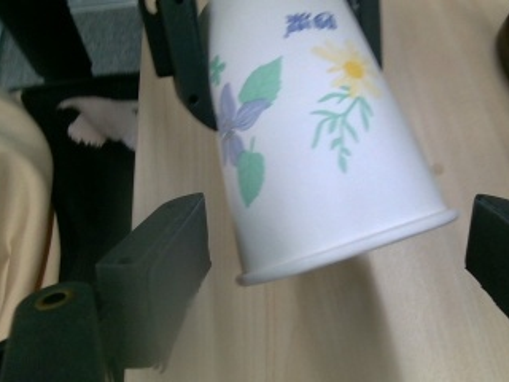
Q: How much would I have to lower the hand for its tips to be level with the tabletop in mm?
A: 50 millimetres
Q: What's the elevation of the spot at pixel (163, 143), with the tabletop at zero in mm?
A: 0 millimetres
